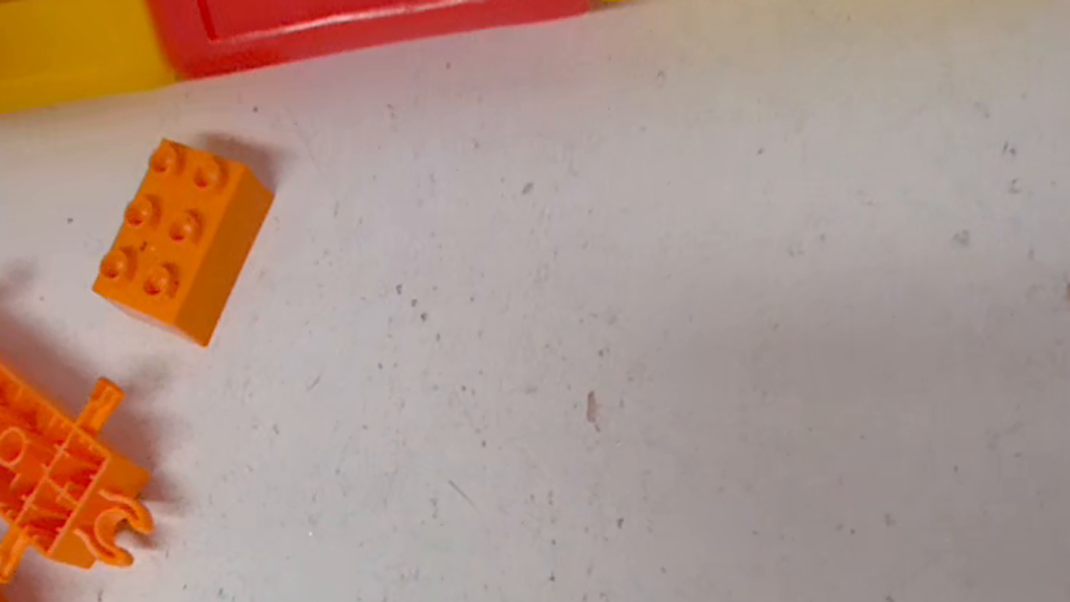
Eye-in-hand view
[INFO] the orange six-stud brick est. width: 3.7 centimeters
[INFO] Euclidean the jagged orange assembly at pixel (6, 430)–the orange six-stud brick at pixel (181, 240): 7.1 centimeters
